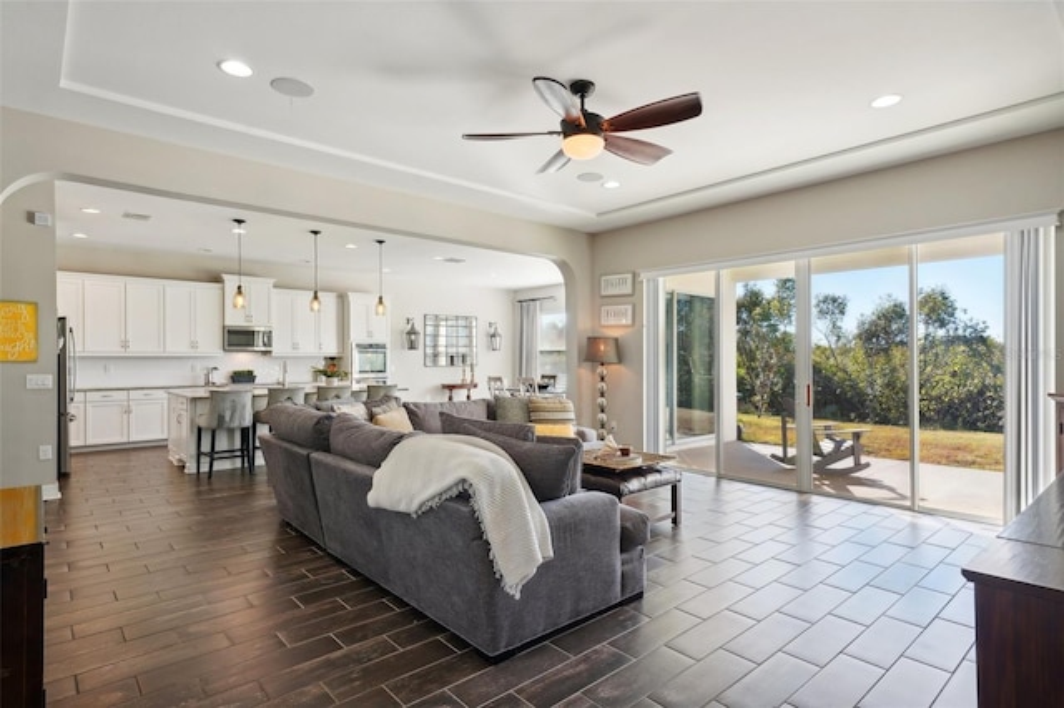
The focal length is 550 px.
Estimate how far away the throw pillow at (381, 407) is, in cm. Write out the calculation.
Edge pixels: (366, 414), (399, 397)
Physical size: about 35.0 cm
Size in the image = sqrt((399 - 366)^2 + (414 - 397)^2) = 37 px
Depth = focal length * physical size / size in the image = 550 * 35.0 / 37 = 520.3 cm
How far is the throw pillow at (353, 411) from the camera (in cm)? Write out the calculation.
Edge pixels: (332, 404), (368, 413)
Physical size: about 35.0 cm
Size in the image = sqrt((368 - 332)^2 + (413 - 404)^2) = 37 px
Depth = focal length * physical size / size in the image = 550 * 35.0 / 37 = 520.3 cm
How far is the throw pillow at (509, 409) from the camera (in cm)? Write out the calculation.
Edge pixels: (494, 409), (528, 409)
Physical size: about 38.1 cm
Size in the image = 528 - 494 = 34 px
Depth = focal length * physical size / size in the image = 550 * 38.1 / 34 = 616.3 cm
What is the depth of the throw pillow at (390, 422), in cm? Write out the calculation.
Edge pixels: (372, 421), (410, 421)
Physical size: about 35.3 cm
Size in the image = 410 - 372 = 38 px
Depth = focal length * physical size / size in the image = 550 * 35.3 / 38 = 510.9 cm
